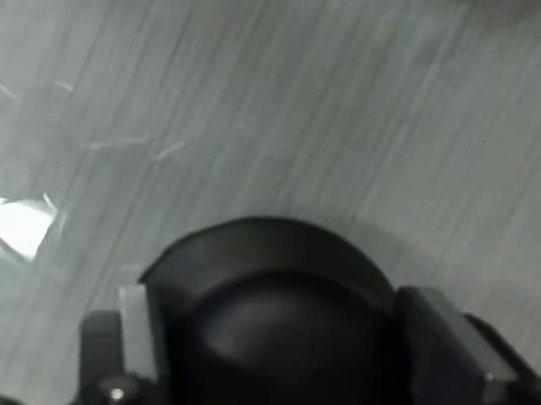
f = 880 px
Q: Where along the depth axis is the point at column 121, row 243, counting from the camera? Answer in a sentence.
A: It's about 20.7 cm away.
Q: How far from the camera would you say the point at column 48, row 55 is? Tell me briefly.
A: Looks like 20.0 cm.
Q: What's the camera depth reading for the point at column 24, row 131? Answer in a sentence.
A: It's about 20.1 cm away.
